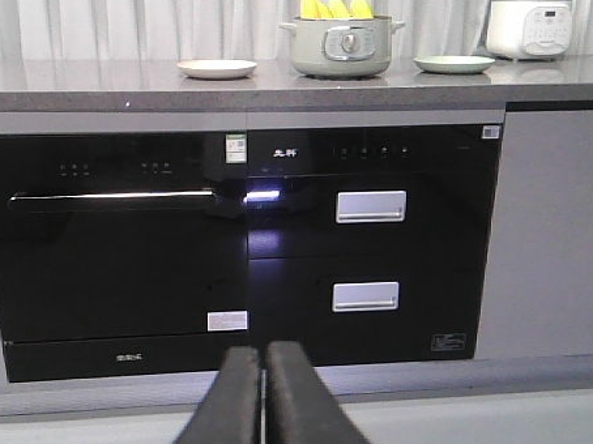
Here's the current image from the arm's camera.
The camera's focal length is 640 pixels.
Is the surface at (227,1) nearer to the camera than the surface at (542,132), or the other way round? the surface at (542,132)
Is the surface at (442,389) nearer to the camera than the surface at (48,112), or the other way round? the surface at (48,112)
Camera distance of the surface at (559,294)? 5.6 feet
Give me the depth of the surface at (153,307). 5.0 feet
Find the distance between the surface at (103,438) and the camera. 5.0 feet
